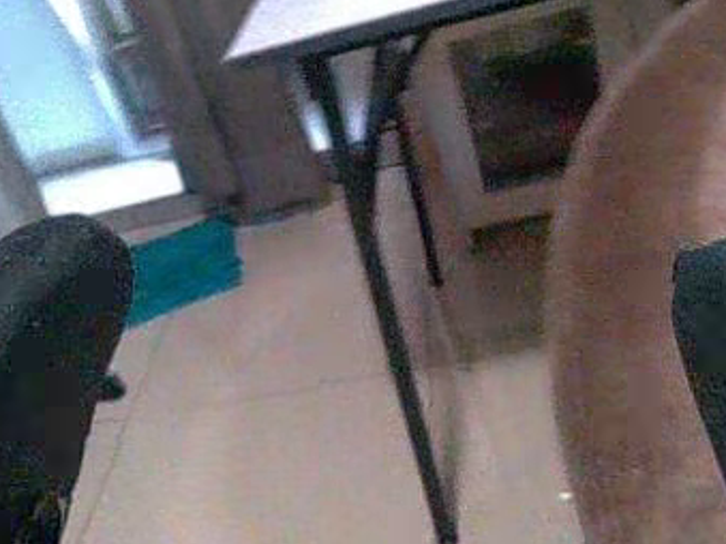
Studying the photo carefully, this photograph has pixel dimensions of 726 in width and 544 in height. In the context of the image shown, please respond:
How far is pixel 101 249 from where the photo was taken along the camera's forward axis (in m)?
0.097

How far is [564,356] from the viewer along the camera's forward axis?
475 mm

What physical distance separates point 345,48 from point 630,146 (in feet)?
1.056

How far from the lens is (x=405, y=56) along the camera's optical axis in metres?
0.909

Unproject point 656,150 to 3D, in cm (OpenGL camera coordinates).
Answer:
(17.3, 7.2, -51.8)

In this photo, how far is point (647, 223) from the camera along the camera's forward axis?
493 millimetres

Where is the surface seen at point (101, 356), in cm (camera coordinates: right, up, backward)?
(-2.9, -0.9, -9.7)

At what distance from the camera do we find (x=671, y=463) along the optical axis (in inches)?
17.09

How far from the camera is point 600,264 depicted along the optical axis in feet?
1.600

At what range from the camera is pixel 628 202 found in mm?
503

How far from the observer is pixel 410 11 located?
2.413 feet

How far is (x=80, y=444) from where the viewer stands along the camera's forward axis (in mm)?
89

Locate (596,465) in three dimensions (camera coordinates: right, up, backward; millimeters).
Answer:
(116, -95, -449)
